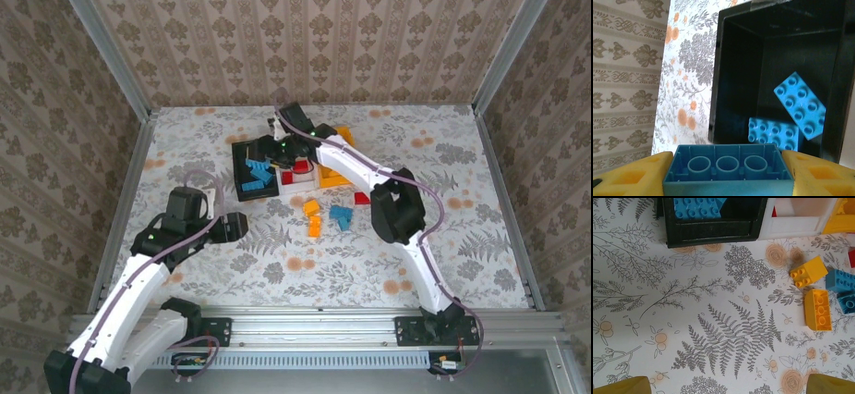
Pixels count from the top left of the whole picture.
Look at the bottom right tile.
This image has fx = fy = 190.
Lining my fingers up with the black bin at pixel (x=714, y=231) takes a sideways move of 0.015 meters to the left.
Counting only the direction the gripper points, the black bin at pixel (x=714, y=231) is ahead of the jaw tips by 0.171 meters.
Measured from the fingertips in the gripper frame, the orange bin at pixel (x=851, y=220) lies 0.212 meters to the right, 0.078 meters up and 0.285 meters forward.
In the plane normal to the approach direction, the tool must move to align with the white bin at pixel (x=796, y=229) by 0.101 meters to the right and 0.065 meters up.
